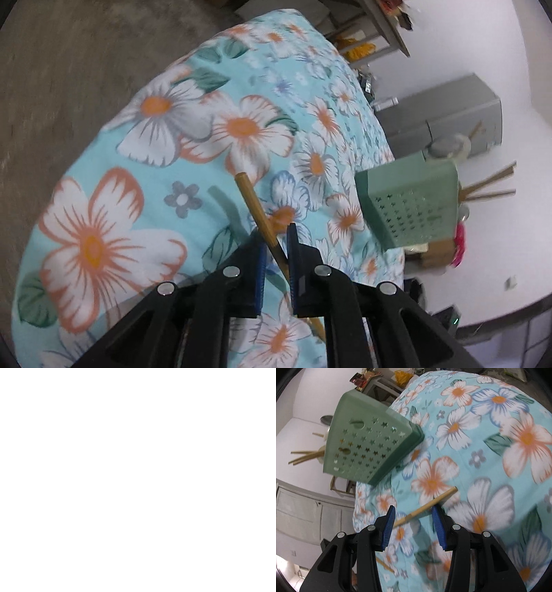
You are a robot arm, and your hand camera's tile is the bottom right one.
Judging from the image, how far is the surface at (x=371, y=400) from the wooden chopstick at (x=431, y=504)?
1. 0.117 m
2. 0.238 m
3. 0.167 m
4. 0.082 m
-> 3
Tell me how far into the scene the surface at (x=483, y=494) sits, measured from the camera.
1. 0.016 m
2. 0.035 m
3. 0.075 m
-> 3
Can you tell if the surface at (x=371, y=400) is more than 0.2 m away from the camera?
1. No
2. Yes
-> 1
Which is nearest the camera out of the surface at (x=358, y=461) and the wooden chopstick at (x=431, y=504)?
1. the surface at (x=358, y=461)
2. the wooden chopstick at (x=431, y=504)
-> 2
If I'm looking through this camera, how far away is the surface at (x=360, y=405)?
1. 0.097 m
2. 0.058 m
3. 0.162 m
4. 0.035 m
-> 1
